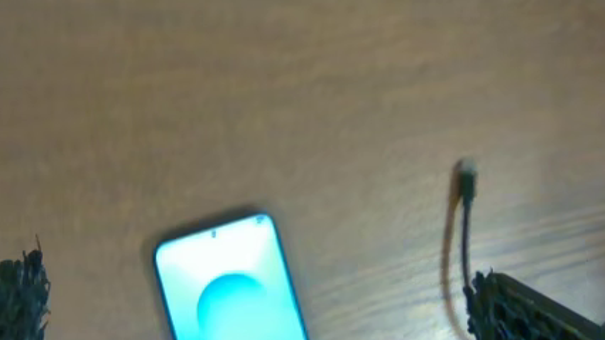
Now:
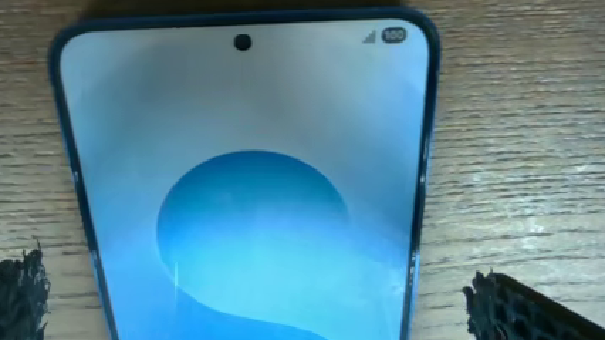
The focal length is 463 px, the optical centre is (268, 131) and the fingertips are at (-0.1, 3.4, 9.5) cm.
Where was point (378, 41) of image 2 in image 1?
[256, 224]
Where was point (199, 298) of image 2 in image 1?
out of view
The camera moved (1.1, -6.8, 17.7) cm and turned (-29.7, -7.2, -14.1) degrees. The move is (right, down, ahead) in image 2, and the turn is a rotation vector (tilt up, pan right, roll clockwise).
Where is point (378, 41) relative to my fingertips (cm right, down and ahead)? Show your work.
In image 1: (256, 224)
Lens distortion: small
With the camera's turn undone = (256, 224) rotated by (29.7, 7.2, 14.1) degrees = (323, -19)
Parallax in y = -19 - 41 = -60 px
Pixels from centre = -19 - 131 = -150 px
Depth = (focal length · move down - pixels from centre · move ahead) / parallax = (463 · (-6.8) - (-150) · 17.7) / (-60) = (-3148.4 - (-2655)) / (-60) = -493.4 / (-60) = 8.2 cm
Right of the camera = (x - centre x) · depth / focal length = (378 - 268) · 8.2 / 463 = 1.9 cm
Down from the camera = (y - centre y) · depth / focal length = (41 - 131) · 8.2 / 463 = -1.6 cm
From the fingertips = (right, down, depth) - fingertips = (1.9, -1.6, 8.2) - (-0.1, 3.4, 9.5) = (2.0, -5.0, -1.3) cm
Between the fingers? no
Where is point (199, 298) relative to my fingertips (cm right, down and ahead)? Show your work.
In image 1: out of view, so can't triangulate
Depth ≈ 11.2 cm
Right of the camera = (x - centre x) · depth / focal length = (199 - 268) · 11.2 / 463 = -1.7 cm
Down from the camera = (y - centre y) · depth / focal length = (298 - 131) · 11.2 / 463 = 4.0 cm
From the fingertips = (right, down, depth) - fingertips = (-1.7, 4.0, 11.2) - (-0.1, 3.4, 9.5) = (-1.6, 0.6, 1.7) cm
Between the fingers? maybe
